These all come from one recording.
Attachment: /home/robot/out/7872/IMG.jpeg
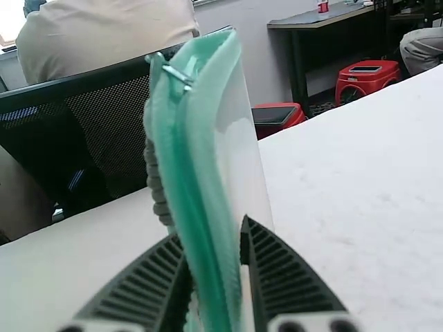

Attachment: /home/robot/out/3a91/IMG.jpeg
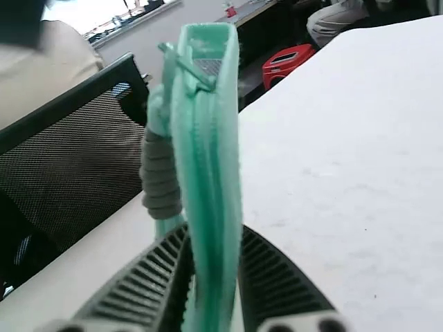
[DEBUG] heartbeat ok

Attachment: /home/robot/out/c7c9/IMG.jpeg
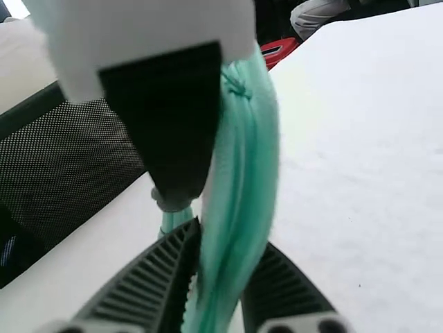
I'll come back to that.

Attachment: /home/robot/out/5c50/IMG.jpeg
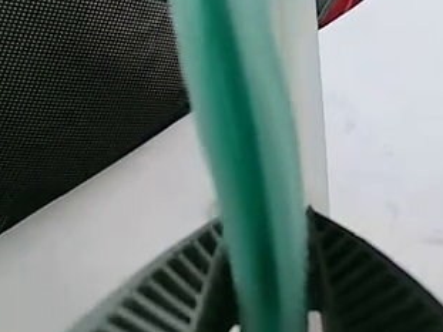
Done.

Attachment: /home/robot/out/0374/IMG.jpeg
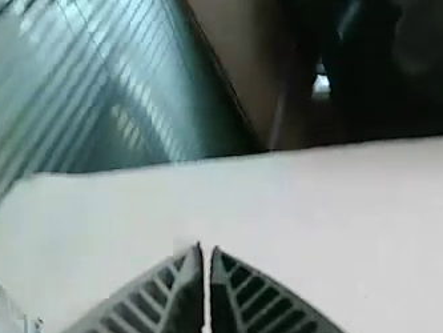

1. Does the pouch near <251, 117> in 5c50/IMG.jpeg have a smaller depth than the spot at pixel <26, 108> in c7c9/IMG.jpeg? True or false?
True.
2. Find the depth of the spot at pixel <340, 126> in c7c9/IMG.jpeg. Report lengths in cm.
37.7 cm.
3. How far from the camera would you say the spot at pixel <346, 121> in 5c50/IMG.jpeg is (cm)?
40.5 cm.
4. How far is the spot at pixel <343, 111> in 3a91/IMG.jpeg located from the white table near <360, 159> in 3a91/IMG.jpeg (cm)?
11.4 cm.
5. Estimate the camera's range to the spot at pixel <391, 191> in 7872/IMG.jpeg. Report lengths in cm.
34.8 cm.
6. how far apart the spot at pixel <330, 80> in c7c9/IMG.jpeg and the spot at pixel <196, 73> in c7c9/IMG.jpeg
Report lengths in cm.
45.7 cm.
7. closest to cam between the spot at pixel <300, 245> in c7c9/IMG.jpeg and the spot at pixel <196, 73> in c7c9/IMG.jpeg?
The spot at pixel <196, 73> in c7c9/IMG.jpeg.
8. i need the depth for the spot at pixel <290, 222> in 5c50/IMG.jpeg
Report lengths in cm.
11.0 cm.
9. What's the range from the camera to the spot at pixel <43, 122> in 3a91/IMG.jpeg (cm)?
51.9 cm.
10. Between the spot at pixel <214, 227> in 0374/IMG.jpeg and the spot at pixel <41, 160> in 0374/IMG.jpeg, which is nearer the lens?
The spot at pixel <214, 227> in 0374/IMG.jpeg.
